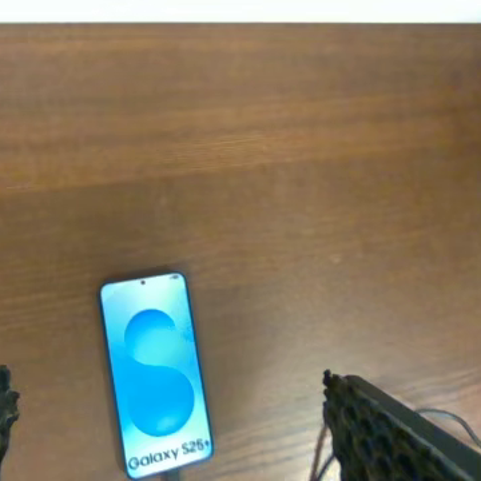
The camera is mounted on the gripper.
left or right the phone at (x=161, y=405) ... Left
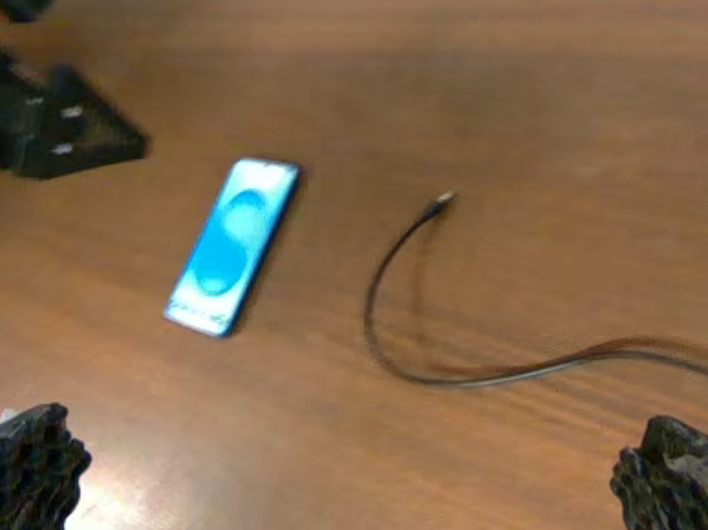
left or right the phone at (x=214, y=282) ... Left
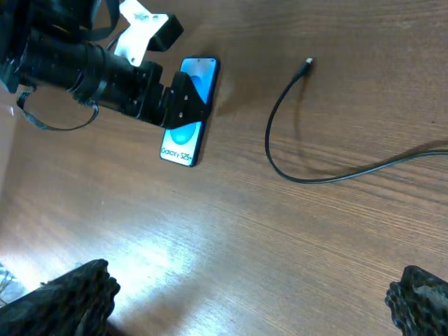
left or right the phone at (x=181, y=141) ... Left
